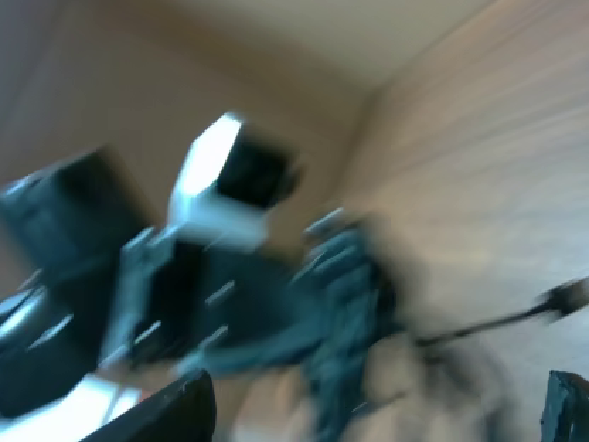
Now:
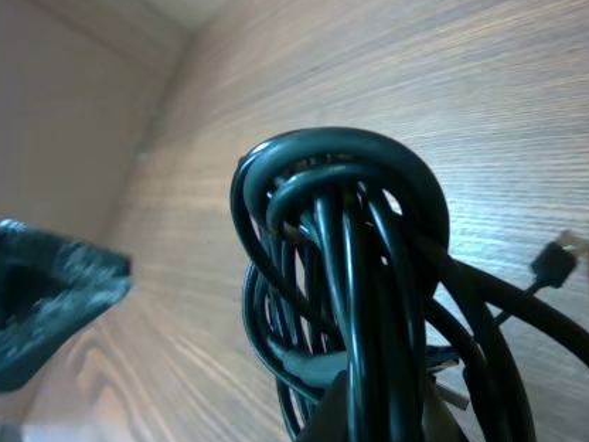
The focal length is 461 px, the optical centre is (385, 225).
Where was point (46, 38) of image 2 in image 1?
[264, 110]
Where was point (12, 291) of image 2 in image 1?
moved
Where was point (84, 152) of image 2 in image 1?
[286, 199]
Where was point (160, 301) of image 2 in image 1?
hidden
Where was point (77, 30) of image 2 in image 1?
[286, 101]
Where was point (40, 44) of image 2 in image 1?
[260, 115]
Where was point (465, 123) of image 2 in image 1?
out of view
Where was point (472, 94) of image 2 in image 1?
out of view
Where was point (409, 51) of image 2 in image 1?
[584, 121]
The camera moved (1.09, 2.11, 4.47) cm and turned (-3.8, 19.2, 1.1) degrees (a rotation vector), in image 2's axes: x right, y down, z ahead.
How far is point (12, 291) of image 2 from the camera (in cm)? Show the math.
In image 1: it moved, so can't triangulate
Depth by eye ≈ 17.0 cm
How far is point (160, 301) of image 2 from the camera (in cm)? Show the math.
In image 1: hidden, so can't triangulate
Depth by eye ≈ 52.4 cm
